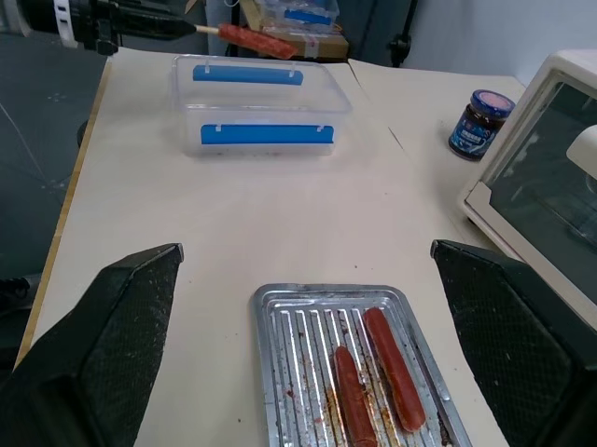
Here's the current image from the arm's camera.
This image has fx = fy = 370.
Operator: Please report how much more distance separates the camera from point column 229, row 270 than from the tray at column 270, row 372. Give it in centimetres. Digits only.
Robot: 5.9
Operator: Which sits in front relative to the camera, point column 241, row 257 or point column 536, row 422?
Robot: point column 536, row 422
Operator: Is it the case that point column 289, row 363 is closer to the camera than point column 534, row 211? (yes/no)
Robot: Yes
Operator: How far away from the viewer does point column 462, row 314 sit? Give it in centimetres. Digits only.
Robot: 8.7
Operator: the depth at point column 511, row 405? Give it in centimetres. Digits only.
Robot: 6.8
